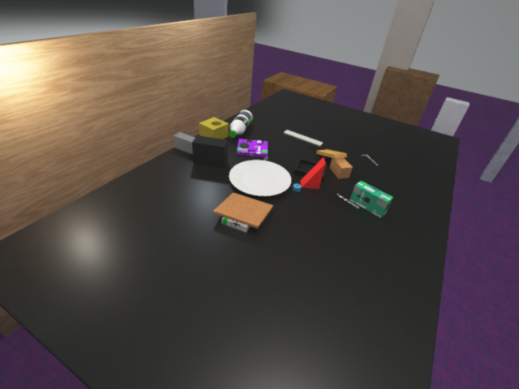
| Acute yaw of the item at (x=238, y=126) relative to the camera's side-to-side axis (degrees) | 75 |
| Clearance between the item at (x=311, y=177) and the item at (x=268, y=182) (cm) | 4.3 |
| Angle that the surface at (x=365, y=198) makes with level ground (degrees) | 90 |
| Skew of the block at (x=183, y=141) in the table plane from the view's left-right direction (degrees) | 28 |
